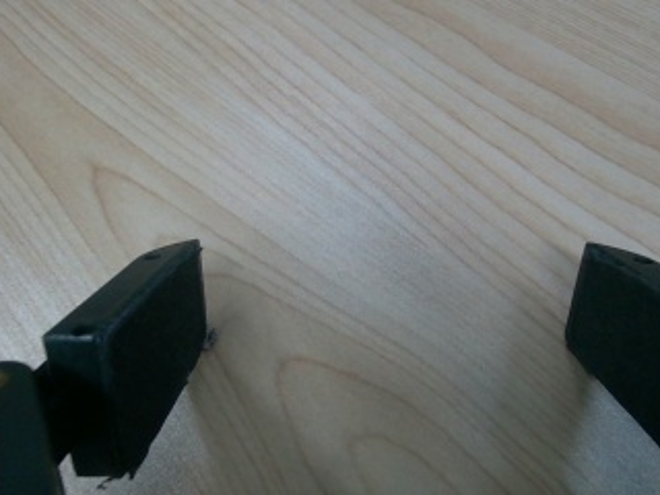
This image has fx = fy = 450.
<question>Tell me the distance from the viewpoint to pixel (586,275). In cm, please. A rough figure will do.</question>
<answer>8 cm</answer>
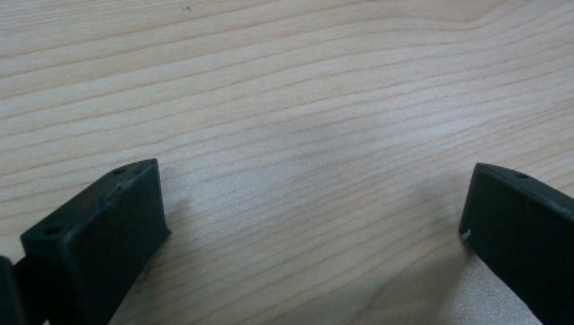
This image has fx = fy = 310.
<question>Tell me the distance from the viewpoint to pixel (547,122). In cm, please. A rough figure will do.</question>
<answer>12 cm</answer>
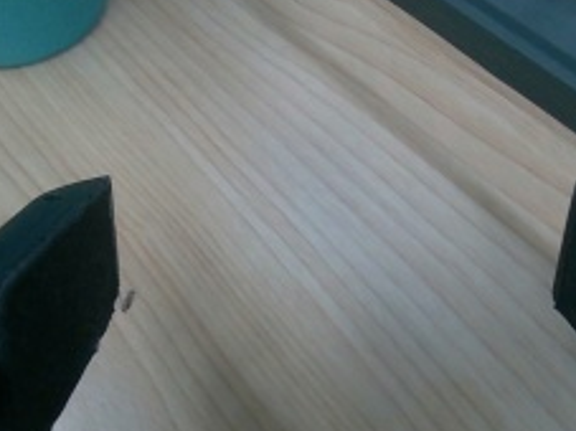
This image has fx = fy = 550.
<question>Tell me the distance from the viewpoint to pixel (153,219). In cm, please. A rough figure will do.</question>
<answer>15 cm</answer>
